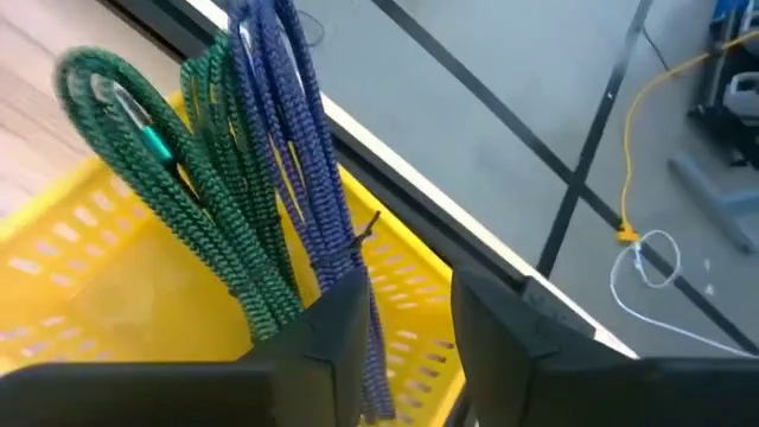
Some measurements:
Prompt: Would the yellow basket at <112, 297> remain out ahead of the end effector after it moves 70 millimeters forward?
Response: Nope.

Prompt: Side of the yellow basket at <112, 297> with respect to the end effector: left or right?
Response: Left.

